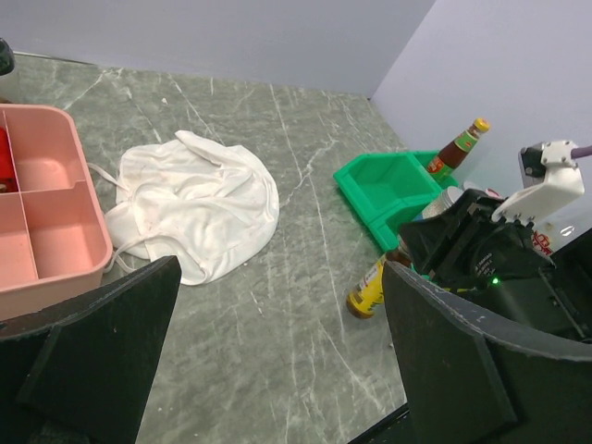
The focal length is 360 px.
<question>Ignoring left-right and up-down, how far ahead of the fingers along the gripper's pointing direction is the pink tray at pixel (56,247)? Reply in plain English.</question>
<answer>The pink tray: 0.156 meters.</answer>
<question>Relative to my gripper, is the pink tray on the left or the right? Reply in plain English.</question>
<answer>Confirmed: left.</answer>
